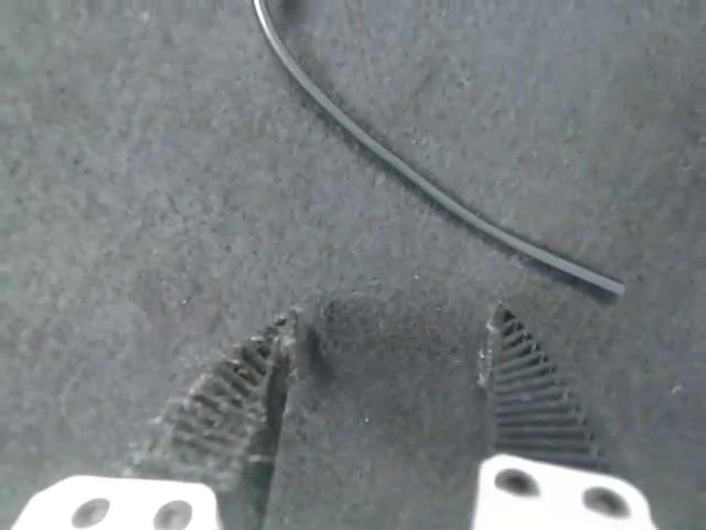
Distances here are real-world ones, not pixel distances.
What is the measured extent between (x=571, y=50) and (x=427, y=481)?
11.8 cm

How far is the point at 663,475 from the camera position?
0.137m

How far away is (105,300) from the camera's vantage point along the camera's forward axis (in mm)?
131

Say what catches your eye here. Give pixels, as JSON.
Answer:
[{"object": "thin black cable", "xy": [419, 183]}]

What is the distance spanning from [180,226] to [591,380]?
0.116m

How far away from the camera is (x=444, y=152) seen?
0.129m

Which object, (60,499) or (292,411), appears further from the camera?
(292,411)

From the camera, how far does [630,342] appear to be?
133 mm

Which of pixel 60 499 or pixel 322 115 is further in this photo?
pixel 322 115

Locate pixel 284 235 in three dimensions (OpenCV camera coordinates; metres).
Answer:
(-0.016, -0.006, 0.130)

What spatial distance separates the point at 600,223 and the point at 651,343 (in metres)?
0.035

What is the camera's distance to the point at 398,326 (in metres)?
0.133

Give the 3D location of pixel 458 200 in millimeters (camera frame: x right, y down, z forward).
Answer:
(29, -15, 130)

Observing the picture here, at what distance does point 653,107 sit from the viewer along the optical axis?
0.127m

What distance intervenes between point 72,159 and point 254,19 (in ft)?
0.189

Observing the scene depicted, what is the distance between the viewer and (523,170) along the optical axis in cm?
12.9

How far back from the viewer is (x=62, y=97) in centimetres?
12.5

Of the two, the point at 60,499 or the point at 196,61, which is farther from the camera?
the point at 196,61
